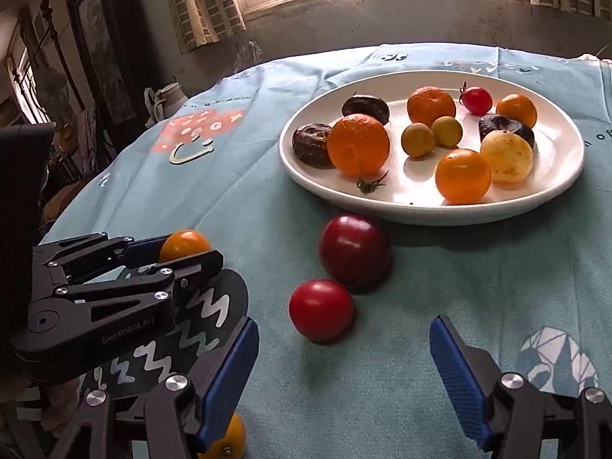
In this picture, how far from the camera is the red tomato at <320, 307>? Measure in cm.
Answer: 14.1
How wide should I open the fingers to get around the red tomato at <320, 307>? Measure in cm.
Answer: 3.0
